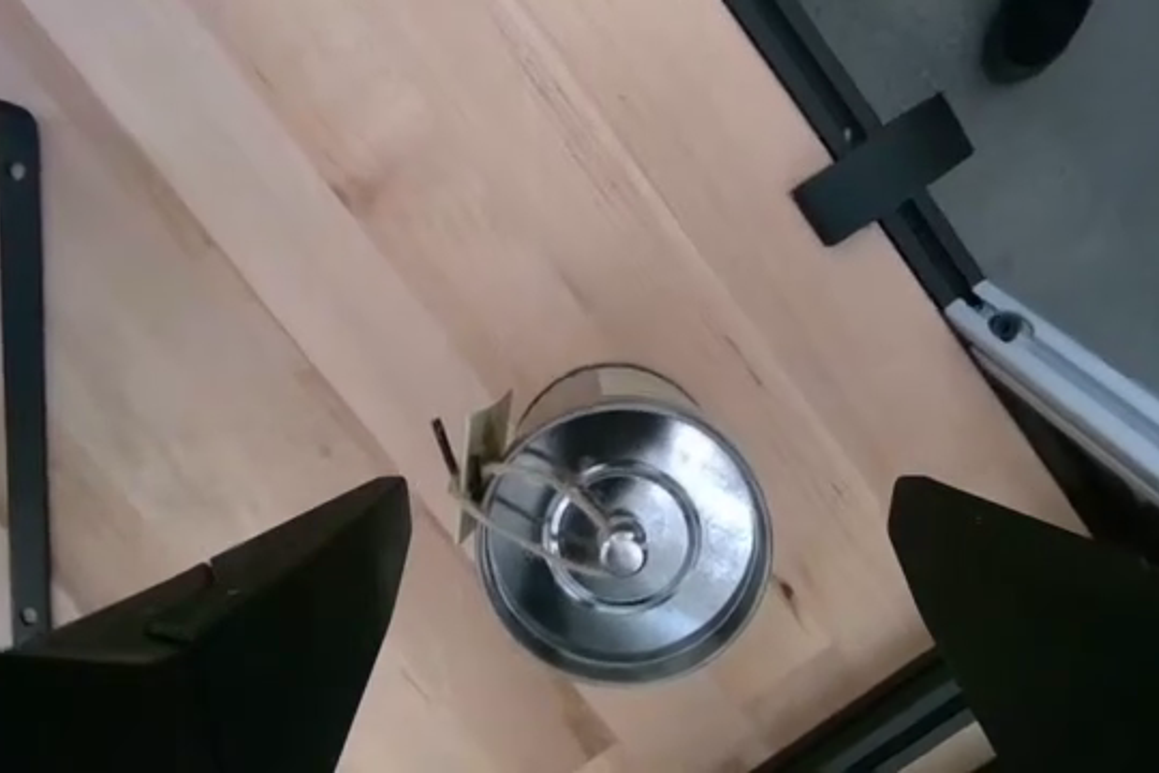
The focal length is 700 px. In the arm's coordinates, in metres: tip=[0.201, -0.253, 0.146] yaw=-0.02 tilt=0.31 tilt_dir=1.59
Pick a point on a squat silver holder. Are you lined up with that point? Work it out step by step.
Squat silver holder: at (621, 546)
Going straight down, the gripper lands at: (640, 462)
Error right in the picture ≈ -0.005 m
Error up in the picture ≈ -0.020 m
Picture right, in the arm's axes = (cos(yaw), sin(yaw)) = (cos(-0.02), sin(-0.02)) = (1.000, -0.020)
Picture up, in the arm's axes = (-sin(yaw), cos(yaw)) = (0.020, 1.000)
Move = error right × picture right + error up × picture up = -0.005 × (1.000, -0.020) + (-0.020) × (0.020, 1.000) = (-0.005, -0.020) m
Target = tip + move = (0.201, -0.253) + (-0.005, -0.020) = (0.196, -0.273) m
Distance to move = √((-0.005)² + (-0.020)²) = 0.021 m
Lined up (within 0.02 m)? 0.021 ≥ 0.02, so no
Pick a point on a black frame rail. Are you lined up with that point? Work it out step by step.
Black frame rail: at (20, 366)
Going straight down, the gripper lands at: (640, 462)
Error right in the picture ≈ -0.232 m
Error up in the picture ≈ 0.023 m
Picture right, in the arm's axes = (cos(yaw), sin(yaw)) = (cos(-0.02), sin(-0.02)) = (1.000, -0.020)
Picture up, in the arm's axes = (-sin(yaw), cos(yaw)) = (0.020, 1.000)
Move = error right × picture right + error up × picture up = -0.232 × (1.000, -0.020) + 0.023 × (0.020, 1.000) = (-0.232, 0.028) m
Target = tip + move = (0.201, -0.253) + (-0.232, 0.028) = (-0.031, -0.225) m
Distance to move = √((-0.232)² + 0.028²) = 0.234 m
Lined up (within 0.02 m)? 0.234 ≥ 0.02, so no
